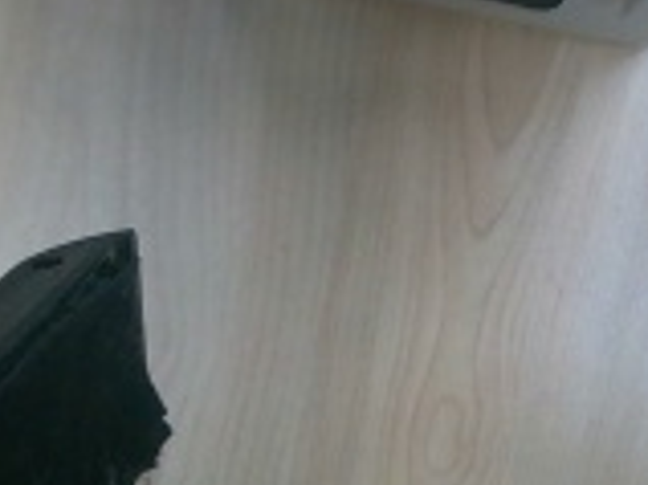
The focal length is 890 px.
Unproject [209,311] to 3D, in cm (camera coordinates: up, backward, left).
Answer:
(-2.3, -29.7, 3.7)

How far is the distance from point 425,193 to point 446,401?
68mm

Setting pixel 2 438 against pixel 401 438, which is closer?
pixel 2 438

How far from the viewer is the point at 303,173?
290 millimetres

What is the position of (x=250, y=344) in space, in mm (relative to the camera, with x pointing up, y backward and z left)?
(-34, -296, 24)

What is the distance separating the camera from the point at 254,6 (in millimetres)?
290

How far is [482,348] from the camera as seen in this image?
0.931 feet

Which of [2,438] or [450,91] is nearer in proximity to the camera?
[2,438]

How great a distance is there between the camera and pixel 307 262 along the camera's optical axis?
0.956 feet

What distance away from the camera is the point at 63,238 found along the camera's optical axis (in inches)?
11.97

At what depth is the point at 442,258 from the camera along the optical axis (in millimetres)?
284

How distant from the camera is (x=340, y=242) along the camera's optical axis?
0.949 ft

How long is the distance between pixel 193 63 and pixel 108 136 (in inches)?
1.48

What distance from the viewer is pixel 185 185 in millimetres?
296

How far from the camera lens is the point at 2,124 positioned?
0.305 metres

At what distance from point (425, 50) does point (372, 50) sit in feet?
0.056

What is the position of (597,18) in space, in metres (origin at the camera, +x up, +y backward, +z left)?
(0.061, -0.235, -0.074)

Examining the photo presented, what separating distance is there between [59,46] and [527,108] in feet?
0.510

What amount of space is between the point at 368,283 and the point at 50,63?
0.128m
